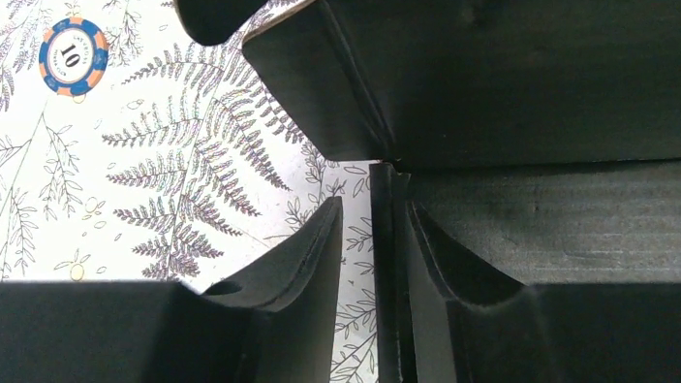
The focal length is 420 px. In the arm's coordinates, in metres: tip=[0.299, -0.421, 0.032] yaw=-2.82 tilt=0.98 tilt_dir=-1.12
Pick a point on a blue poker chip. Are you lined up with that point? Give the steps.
Blue poker chip: at (73, 58)
Going straight down, the gripper lands at: (385, 205)
Offset right in the picture ≈ -0.160 m
Offset up in the picture ≈ 0.072 m
Picture right, in the arm's axes = (cos(yaw), sin(yaw)) = (cos(-2.82), sin(-2.82)) = (-0.949, -0.316)
Picture up, in the arm's axes = (-sin(yaw), cos(yaw)) = (0.316, -0.949)
Move = offset right × picture right + offset up × picture up = -0.160 × (-0.949, -0.316) + 0.072 × (0.316, -0.949) = (0.175, -0.018) m
Target = tip + move = (0.299, -0.421) + (0.175, -0.018) = (0.474, -0.439) m
Distance to move = √(0.175² + (-0.018)²) = 0.176 m
Lined up (within 0.02 m)? 0.176 ≥ 0.02, so no
